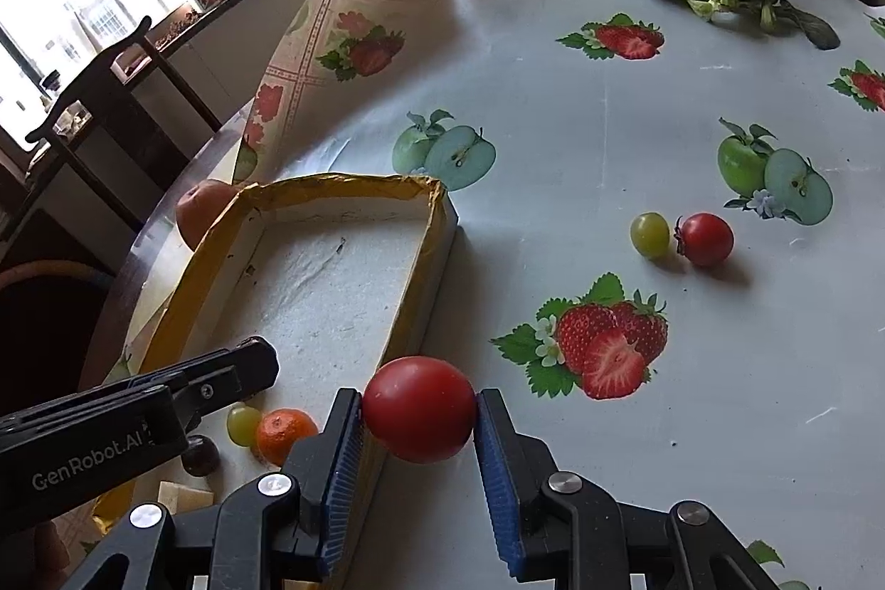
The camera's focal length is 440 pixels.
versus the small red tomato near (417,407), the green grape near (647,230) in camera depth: farther
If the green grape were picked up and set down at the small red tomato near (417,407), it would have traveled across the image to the left.
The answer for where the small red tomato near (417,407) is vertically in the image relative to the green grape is down.
